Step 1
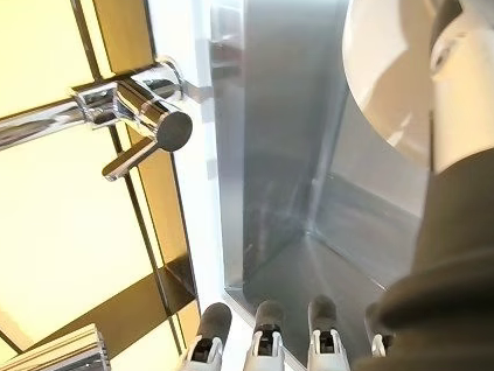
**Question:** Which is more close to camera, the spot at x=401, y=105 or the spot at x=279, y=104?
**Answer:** spot at x=401, y=105

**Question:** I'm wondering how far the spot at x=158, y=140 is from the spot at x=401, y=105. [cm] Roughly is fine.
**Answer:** 25

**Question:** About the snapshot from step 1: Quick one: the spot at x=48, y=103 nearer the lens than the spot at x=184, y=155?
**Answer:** yes

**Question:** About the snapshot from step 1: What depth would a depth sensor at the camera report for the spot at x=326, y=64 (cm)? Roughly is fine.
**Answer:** 46

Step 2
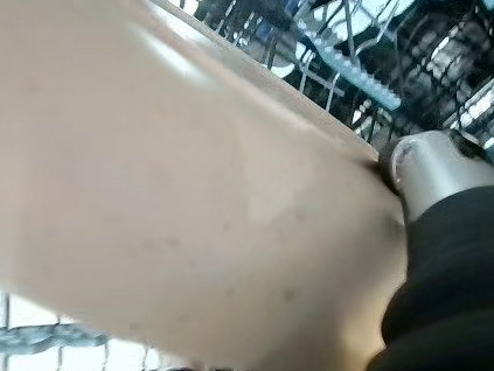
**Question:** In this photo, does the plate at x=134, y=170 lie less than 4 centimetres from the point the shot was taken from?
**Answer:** no

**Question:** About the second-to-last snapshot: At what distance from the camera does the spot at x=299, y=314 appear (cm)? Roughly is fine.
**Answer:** 61

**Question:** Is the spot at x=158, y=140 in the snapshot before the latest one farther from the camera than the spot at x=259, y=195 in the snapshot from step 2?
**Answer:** yes

